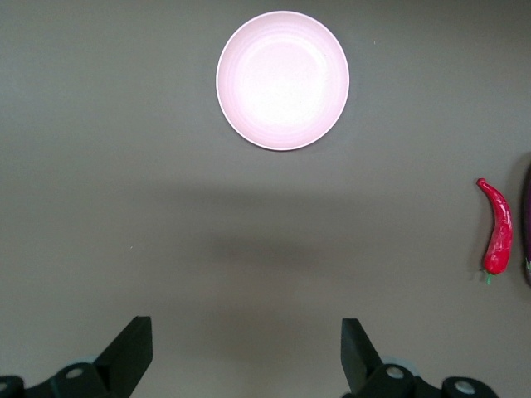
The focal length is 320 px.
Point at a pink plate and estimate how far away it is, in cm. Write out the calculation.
Location: (282, 81)
Edge pixels: (216, 80), (348, 80)
Size in pixels = 348 - 216 = 132 px
Real size ~ 19.8 cm
Distance = focal length * real size / size in pixels = 320 * 19.8 / 132 = 48.0 cm
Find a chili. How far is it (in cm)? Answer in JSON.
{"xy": [495, 229], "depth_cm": 52.7}
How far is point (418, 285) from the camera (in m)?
0.557
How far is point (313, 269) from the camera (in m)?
0.555
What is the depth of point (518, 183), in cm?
52.0
